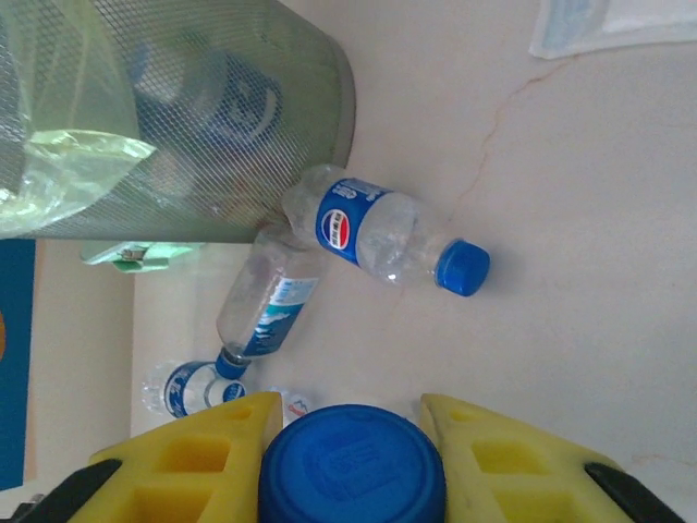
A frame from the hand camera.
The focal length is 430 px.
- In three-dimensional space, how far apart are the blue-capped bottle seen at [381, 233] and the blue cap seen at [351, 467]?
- about 19.8 cm
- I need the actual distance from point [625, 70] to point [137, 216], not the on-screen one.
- about 30.6 cm
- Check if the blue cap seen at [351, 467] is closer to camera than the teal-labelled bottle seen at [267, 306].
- yes
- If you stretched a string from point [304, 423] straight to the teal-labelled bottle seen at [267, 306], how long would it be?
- about 27.8 cm
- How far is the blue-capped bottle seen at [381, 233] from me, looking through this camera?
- about 26.0 cm
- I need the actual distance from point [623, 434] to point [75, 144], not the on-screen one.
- about 31.1 cm
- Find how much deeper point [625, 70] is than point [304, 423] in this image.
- about 14.2 cm
